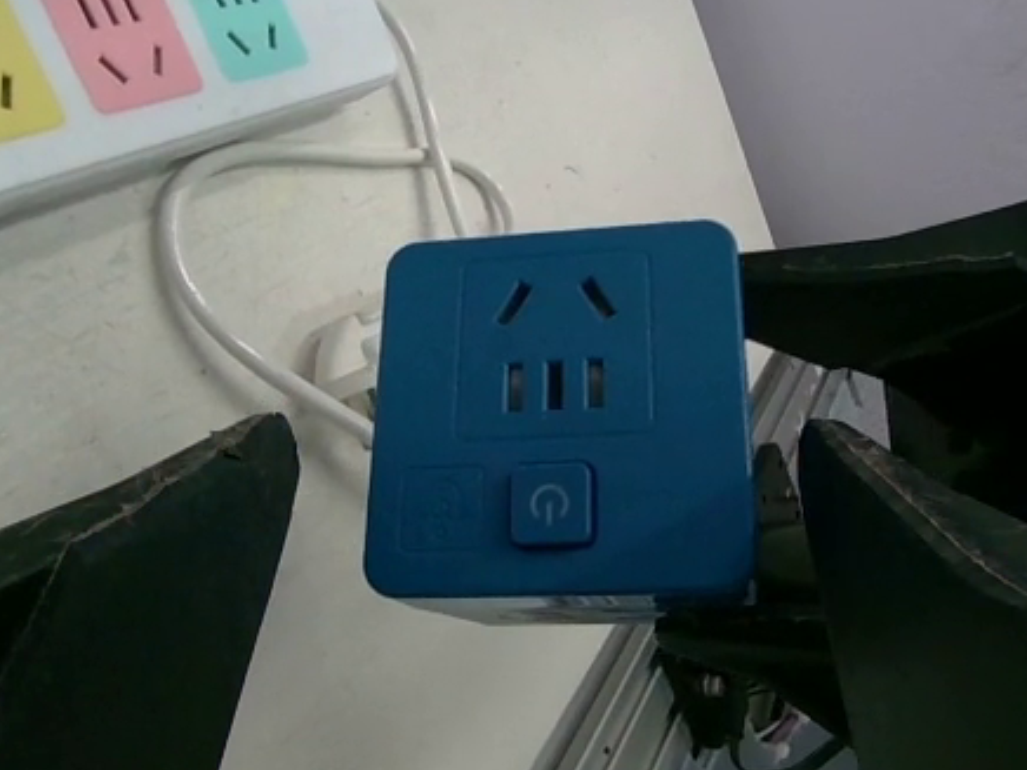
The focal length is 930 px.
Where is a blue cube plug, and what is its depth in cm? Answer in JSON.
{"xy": [564, 420], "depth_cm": 14.0}
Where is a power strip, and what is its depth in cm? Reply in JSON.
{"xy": [71, 17], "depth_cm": 21.6}
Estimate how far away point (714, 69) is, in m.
0.653
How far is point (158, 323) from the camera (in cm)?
25.5
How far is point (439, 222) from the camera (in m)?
0.366
